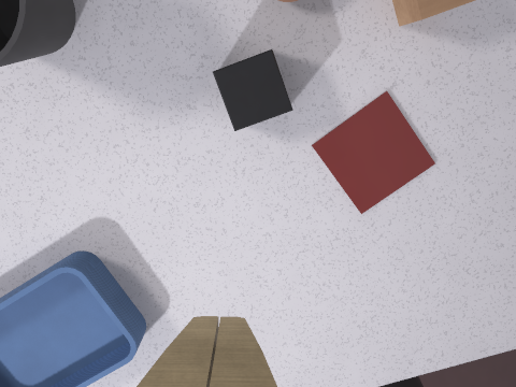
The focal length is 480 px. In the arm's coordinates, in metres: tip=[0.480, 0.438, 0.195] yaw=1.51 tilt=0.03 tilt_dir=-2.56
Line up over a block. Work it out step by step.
Block: at (253, 90)
Where the gripper would land: (247, 169)
Error right in the image ≈ 0.004 m
Error up in the image ≈ 0.059 m
Image right, in the arm's axes = (cos(yaw), sin(yaw)) = (cos(1.51), sin(1.51)) = (0.061, 0.998)
Image up, in the arm's axes = (-sin(yaw), cos(yaw)) = (-0.998, 0.061)
Move = error right * image right + error up * image up = 0.004 * (0.061, 0.998) + 0.059 * (-0.998, 0.061) = (-0.059, 0.008) m
Target = tip + move = (0.480, 0.438) + (-0.059, 0.008) = (0.421, 0.446) m
Length of the move = sqrt((-0.059)^2 + 0.008^2) = 0.060 m
Lined up already (within 0.02 m)? 0.060 >= 0.02, so no
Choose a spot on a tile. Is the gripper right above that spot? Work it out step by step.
Tile: at (373, 153)
Where the gripper would land: (247, 169)
Error right in the image ≈ 0.091 m
Error up in the image ≈ 0.015 m
Image right, in the arm's axes = (cos(yaw), sin(yaw)) = (cos(1.51), sin(1.51)) = (0.061, 0.998)
Image up, in the arm's axes = (-sin(yaw), cos(yaw)) = (-0.998, 0.061)
Move = error right * image right + error up * image up = 0.091 * (0.061, 0.998) + 0.015 * (-0.998, 0.061) = (-0.009, 0.092) m
Target = tip + move = (0.480, 0.438) + (-0.009, 0.092) = (0.471, 0.530) m
Length of the move = sqrt((-0.009)^2 + 0.092^2) = 0.092 m
Lined up (within 0.02 m)? 0.092 >= 0.02, so no
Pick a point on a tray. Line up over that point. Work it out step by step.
Tray: at (45, 331)
Where the gripper would land: (247, 169)
Error right in the image ≈ -0.162 m
Error up in the image ≈ -0.136 m
Image right, in the arm's axes = (cos(yaw), sin(yaw)) = (cos(1.51), sin(1.51)) = (0.061, 0.998)
Image up, in the arm's axes = (-sin(yaw), cos(yaw)) = (-0.998, 0.061)
Move = error right * image right + error up * image up = -0.162 * (0.061, 0.998) + (-0.136) * (-0.998, 0.061) = (0.126, -0.170) m
Target = tip + move = (0.480, 0.438) + (0.126, -0.170) = (0.606, 0.268) m
Length of the move = sqrt(0.126^2 + (-0.170)^2) = 0.212 m
Lined up already (within 0.02 m)? 0.212 >= 0.02, so no
